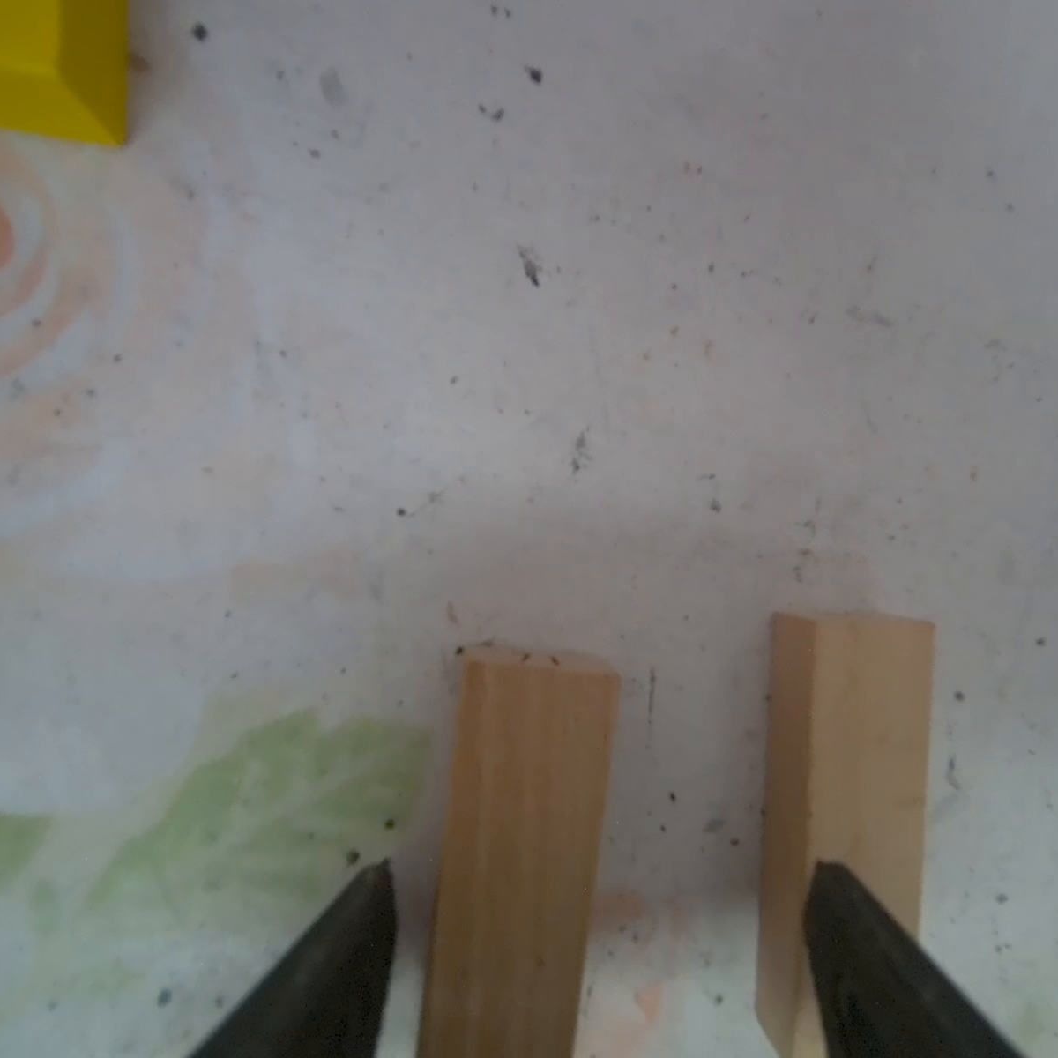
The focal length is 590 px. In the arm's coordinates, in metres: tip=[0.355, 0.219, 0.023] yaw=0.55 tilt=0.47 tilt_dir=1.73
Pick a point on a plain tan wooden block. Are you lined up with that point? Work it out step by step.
Plain tan wooden block: at (849, 663)
Where the gripper would land: (595, 899)
Error right in the picture ≈ 0.044 m
Error up in the picture ≈ 0.033 m
Picture right, in the arm's axes = (cos(yaw), sin(yaw)) = (cos(0.55), sin(0.55)) = (0.853, 0.523)
Picture up, in the arm's axes = (-sin(yaw), cos(yaw)) = (-0.523, 0.853)
Move = error right · picture right + error up · picture up = 0.044 · (0.853, 0.523) + 0.033 · (-0.523, 0.853) = (0.020, 0.051) m
Target = tip + move = (0.355, 0.219) + (0.020, 0.051) = (0.375, 0.270) m
Length of the move = √(0.020² + 0.051²) = 0.055 m
Lined up (within 0.02 m)? 0.055 ≥ 0.02, so no
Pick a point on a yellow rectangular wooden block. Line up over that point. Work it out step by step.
Yellow rectangular wooden block: at (26, 63)
Where the gripper would land: (595, 899)
Error right in the picture ≈ -0.072 m
Error up in the picture ≈ 0.110 m
Picture right, in the arm's axes = (cos(yaw), sin(yaw)) = (cos(0.55), sin(0.55)) = (0.853, 0.523)
Picture up, in the arm's axes = (-sin(yaw), cos(yaw)) = (-0.523, 0.853)
Move = error right · picture right + error up · picture up = -0.072 · (0.853, 0.523) + 0.110 · (-0.523, 0.853) = (-0.119, 0.056) m
Target = tip + move = (0.355, 0.219) + (-0.119, 0.056) = (0.236, 0.275) m
Length of the move = √((-0.119)² + 0.056²) = 0.132 m
Lined up to begin with (within 0.02 m)? 0.132 ≥ 0.02, so no
